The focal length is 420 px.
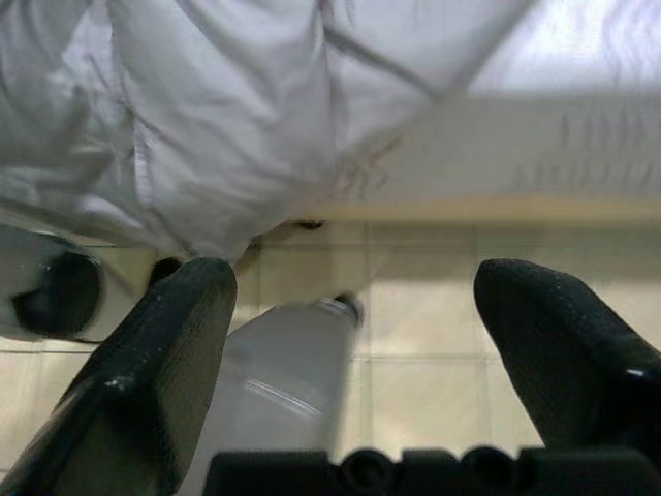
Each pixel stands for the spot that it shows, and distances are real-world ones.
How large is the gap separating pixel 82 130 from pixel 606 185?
499 mm

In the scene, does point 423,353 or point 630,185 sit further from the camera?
point 423,353

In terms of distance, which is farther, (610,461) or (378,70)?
(378,70)

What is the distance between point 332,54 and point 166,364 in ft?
0.756

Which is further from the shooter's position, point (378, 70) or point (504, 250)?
point (504, 250)

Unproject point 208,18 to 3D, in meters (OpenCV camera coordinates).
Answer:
(-0.070, -0.129, 0.238)

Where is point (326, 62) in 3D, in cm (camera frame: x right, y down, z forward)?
(-0.2, -10.8, 24.8)

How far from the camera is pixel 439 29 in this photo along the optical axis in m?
0.252

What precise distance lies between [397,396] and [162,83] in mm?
569

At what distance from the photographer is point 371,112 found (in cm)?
27.5

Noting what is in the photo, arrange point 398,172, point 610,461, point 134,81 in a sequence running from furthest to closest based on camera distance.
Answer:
point 398,172 > point 134,81 > point 610,461

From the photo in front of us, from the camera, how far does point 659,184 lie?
438 millimetres

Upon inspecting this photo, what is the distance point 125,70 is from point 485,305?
25.7 centimetres

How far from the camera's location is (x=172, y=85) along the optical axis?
252mm

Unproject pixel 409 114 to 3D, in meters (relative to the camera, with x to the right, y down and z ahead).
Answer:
(0.054, -0.089, 0.288)

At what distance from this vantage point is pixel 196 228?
1.073ft

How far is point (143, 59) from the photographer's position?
251mm

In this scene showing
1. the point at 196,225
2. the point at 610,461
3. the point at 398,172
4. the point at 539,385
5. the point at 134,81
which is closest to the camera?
the point at 610,461

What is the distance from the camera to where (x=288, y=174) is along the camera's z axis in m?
0.289

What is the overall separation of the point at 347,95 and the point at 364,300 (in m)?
0.468

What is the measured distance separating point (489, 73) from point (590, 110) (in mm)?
101

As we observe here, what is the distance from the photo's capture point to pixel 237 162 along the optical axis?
0.898 feet

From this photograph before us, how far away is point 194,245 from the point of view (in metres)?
0.352
